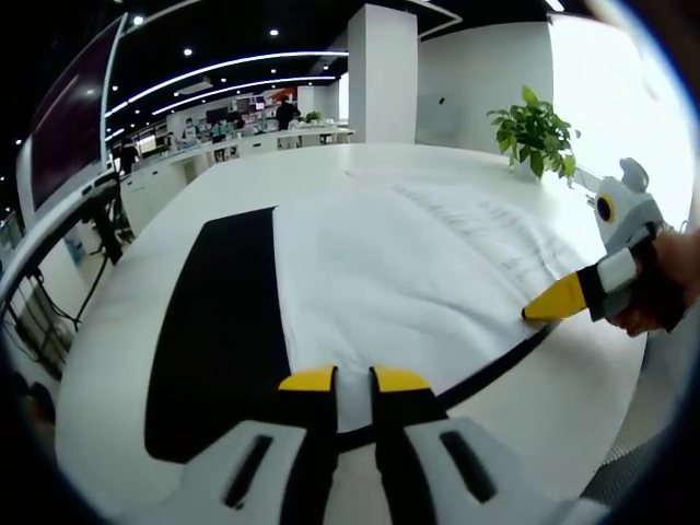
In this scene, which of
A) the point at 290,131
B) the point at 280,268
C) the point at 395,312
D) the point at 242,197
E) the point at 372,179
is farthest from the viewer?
the point at 290,131

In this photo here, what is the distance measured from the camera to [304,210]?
30.8 centimetres

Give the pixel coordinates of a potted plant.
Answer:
(536, 132)

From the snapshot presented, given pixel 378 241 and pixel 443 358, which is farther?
pixel 378 241

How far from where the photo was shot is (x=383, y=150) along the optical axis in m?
0.81

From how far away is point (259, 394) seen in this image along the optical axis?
0.358ft

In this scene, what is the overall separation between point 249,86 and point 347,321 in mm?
7392

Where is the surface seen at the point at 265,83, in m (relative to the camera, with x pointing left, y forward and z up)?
(2.490, 4.753, 5.106)

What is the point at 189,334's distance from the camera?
0.14m

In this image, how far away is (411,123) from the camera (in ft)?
8.53

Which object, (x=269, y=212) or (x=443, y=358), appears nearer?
(x=443, y=358)

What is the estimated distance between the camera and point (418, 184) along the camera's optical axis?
1.395ft

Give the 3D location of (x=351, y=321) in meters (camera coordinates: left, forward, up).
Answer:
(0.001, 0.151, -0.039)

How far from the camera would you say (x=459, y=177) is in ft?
1.64

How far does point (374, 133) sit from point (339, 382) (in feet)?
9.70

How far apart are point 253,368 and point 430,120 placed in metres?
3.85

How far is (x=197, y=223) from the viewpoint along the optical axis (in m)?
0.30

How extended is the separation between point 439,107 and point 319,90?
4517 mm
